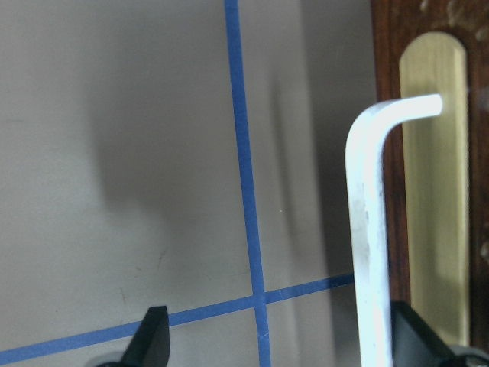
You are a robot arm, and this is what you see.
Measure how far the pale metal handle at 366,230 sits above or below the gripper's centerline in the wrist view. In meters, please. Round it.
Up by 0.04m.

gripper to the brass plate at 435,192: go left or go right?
Right.

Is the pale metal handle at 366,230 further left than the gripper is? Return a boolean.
False

